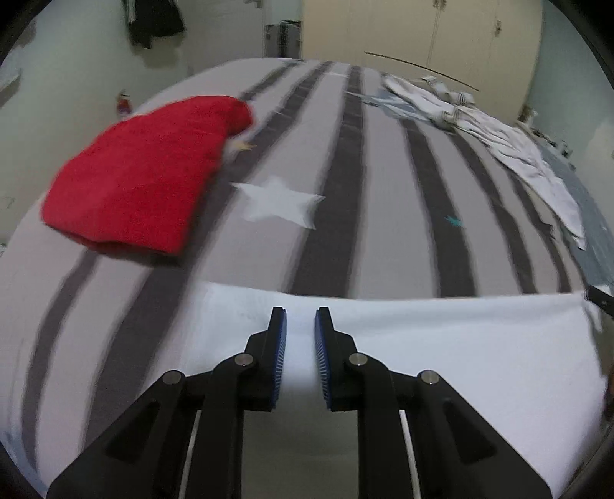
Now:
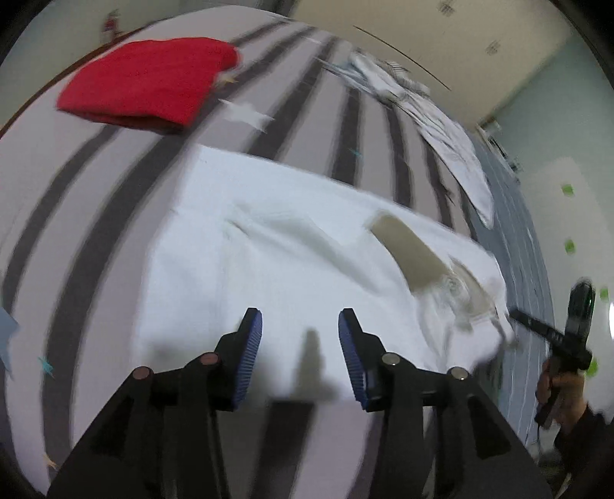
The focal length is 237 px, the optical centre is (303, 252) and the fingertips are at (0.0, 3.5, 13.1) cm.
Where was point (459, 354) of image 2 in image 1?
out of view
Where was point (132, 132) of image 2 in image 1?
[112, 264]
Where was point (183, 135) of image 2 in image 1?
[182, 265]
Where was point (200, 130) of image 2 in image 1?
[205, 251]
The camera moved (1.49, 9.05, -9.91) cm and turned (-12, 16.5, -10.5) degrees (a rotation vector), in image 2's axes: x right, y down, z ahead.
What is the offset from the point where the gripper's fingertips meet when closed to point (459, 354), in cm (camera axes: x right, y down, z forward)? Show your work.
In image 1: out of view, so can't triangulate
Depth by eye ≈ 23.4 cm
Right of the camera ≈ 20.2 cm
Down from the camera ≈ 13.3 cm
From the fingertips = (right, down, depth) − fingertips = (20.2, 13.3, 23.4) − (0.0, 3.5, 13.1) = (20.2, 9.8, 10.3) cm
Between the fingers? no
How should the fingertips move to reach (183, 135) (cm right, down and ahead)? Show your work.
In image 1: (182, 265)
Lens distortion: too large to triangulate
Depth by eye ≈ 21.0 cm
Right of the camera ≈ -13.0 cm
Down from the camera ≈ -12.7 cm
From the fingertips = (right, down, depth) − fingertips = (-13.0, -12.7, 21.0) − (0.0, 3.5, 13.1) = (-13.0, -16.2, 7.9) cm
Between the fingers? no
